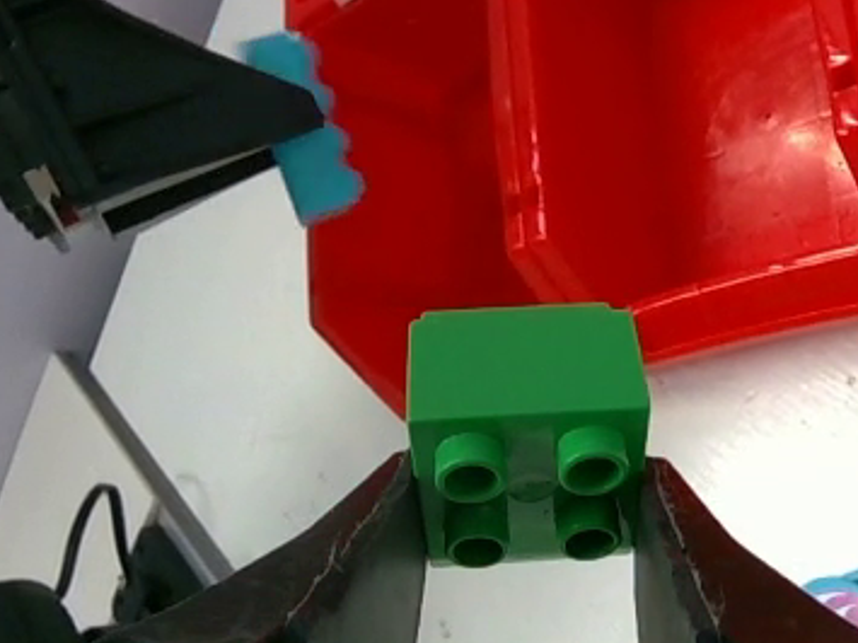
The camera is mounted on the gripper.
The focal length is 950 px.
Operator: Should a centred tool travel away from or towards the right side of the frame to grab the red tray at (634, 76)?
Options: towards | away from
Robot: towards
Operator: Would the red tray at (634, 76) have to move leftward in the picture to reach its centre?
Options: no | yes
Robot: yes
